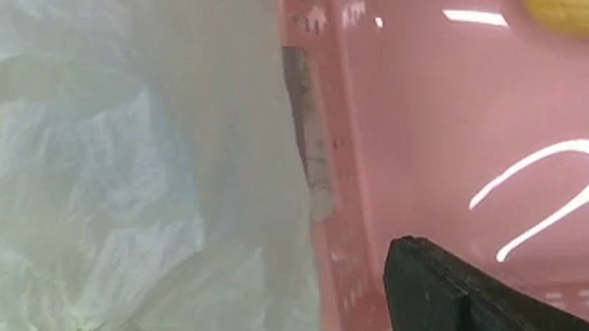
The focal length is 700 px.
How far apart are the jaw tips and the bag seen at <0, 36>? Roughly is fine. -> 10 cm
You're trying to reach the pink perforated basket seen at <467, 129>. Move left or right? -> right
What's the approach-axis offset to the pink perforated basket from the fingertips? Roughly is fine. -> 17 cm
